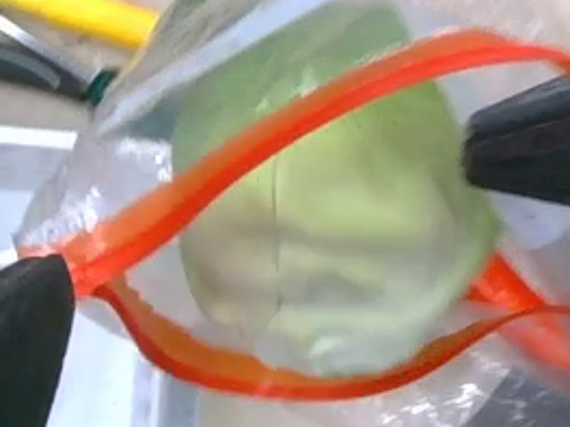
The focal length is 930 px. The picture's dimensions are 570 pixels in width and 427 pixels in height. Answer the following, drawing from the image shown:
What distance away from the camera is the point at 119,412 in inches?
16.17

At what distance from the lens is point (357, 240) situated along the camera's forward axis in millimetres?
191

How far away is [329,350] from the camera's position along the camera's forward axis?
0.655 feet

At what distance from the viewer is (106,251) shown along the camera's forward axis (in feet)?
0.58

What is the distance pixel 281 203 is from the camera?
188 mm

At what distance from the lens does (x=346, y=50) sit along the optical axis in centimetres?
18.1

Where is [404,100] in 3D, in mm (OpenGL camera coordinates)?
(24, 23, -186)

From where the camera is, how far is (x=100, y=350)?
41.3 centimetres

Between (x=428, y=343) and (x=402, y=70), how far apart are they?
0.224ft

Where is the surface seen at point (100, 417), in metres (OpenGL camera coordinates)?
(-0.075, -0.084, -0.409)

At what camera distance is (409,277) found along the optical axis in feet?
0.64

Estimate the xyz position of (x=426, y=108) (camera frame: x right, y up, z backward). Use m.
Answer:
(0.029, 0.022, -0.189)

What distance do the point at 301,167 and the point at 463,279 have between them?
1.76 inches

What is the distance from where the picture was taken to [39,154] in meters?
0.35
